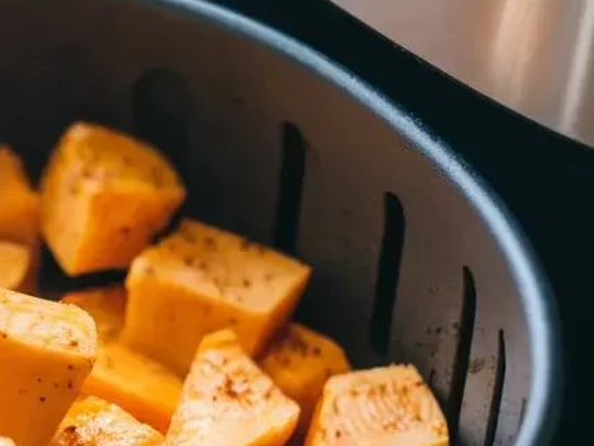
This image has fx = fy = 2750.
Give an estimate of the distance between the spot at [283, 350] and the ventilation slot in basket located at [388, 274]. Measure in mm. Roughly is fine. Reply in plain English. -> About 28 millimetres.
i need the depth for the ventilation slot in basket located at [388, 274]
Measure in mm. Roughly is fine. Reply in plain English. -> The ventilation slot in basket located at [388, 274] sits about 576 millimetres away.
How far away from the viewer does the spot at [278, 309] sit in mm? Roughly is fine. Reply in plain English. -> That's 578 millimetres.
The spot at [179, 282] — depth in mm? Roughly is fine. Reply in plain English. -> Close to 576 millimetres.
